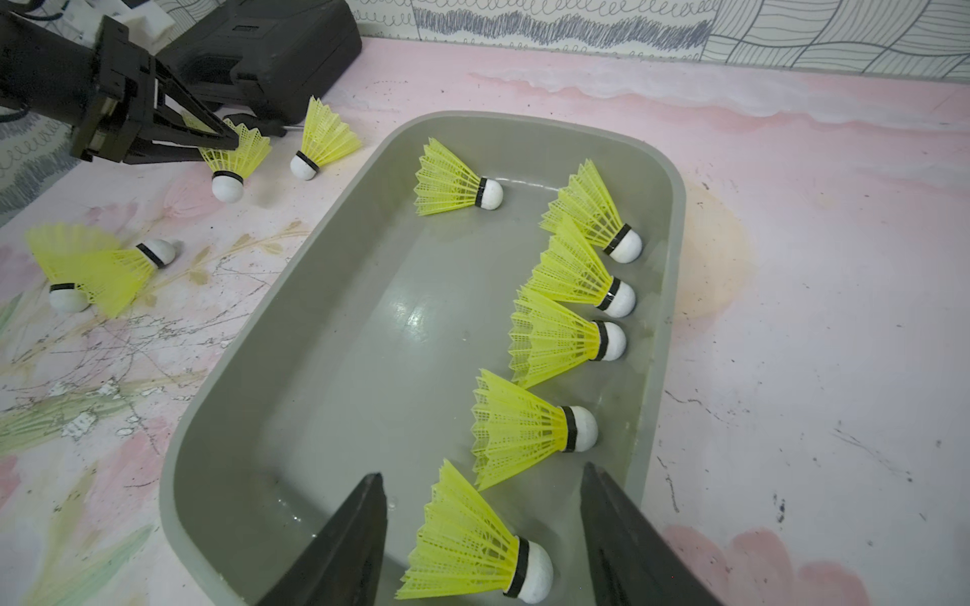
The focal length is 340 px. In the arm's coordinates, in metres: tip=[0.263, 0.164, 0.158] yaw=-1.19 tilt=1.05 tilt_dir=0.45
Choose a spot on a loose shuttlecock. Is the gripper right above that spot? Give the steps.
Loose shuttlecock: at (473, 550)
Going straight down, the gripper lands at: (506, 514)
Error right in the image ≈ -0.016 m
Error up in the image ≈ -0.016 m
Image right, in the arm's axes = (cos(yaw), sin(yaw)) = (cos(-1.19), sin(-1.19)) = (0.372, -0.928)
Image up, in the arm's axes = (-sin(yaw), cos(yaw)) = (0.928, 0.372)
Move = error right · image right + error up · image up = -0.016 · (0.372, -0.928) + (-0.016) · (0.928, 0.372) = (-0.021, 0.009) m
Goal = tip + move = (0.263, 0.164) + (-0.021, 0.009) = (0.242, 0.173) m
Distance to move = √((-0.021)² + 0.009²) = 0.023 m
Lined up (within 0.02 m)? 0.023 ≥ 0.02, so no
